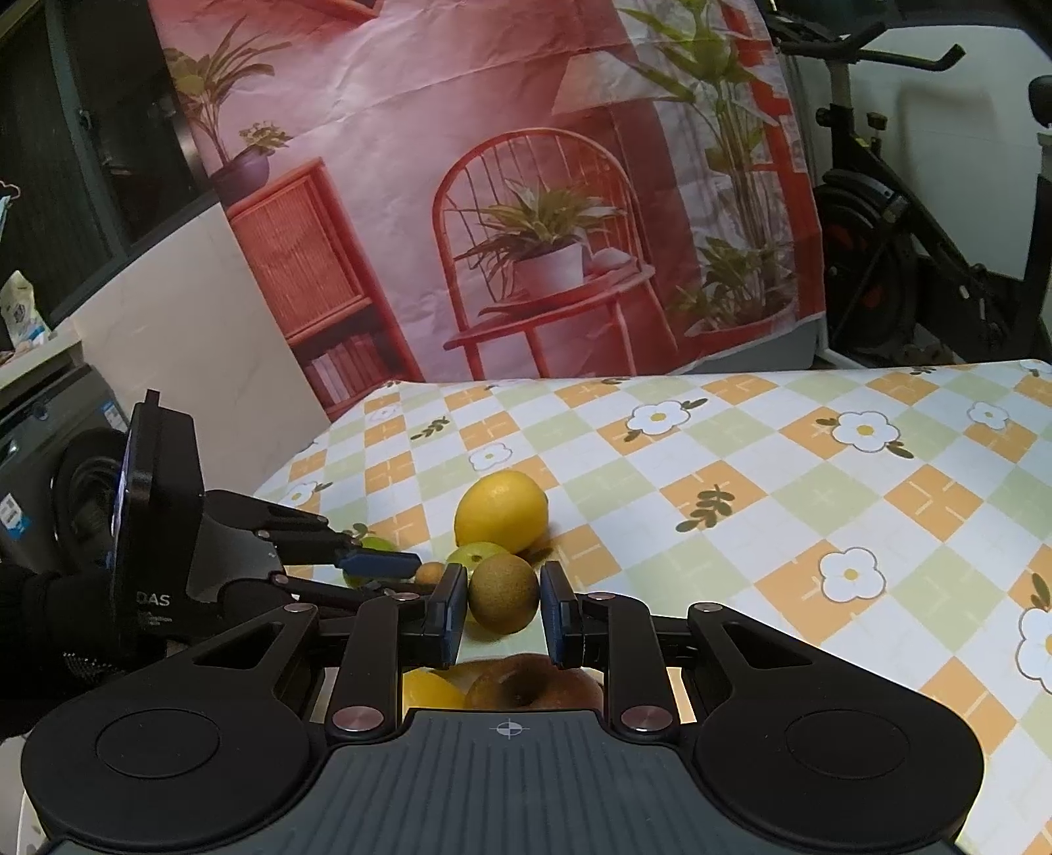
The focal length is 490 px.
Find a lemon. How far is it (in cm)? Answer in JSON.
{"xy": [502, 509], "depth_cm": 30.4}
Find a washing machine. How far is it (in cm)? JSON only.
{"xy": [82, 449], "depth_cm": 85.6}
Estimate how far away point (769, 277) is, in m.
0.976
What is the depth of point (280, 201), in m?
0.728
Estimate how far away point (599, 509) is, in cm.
34.0
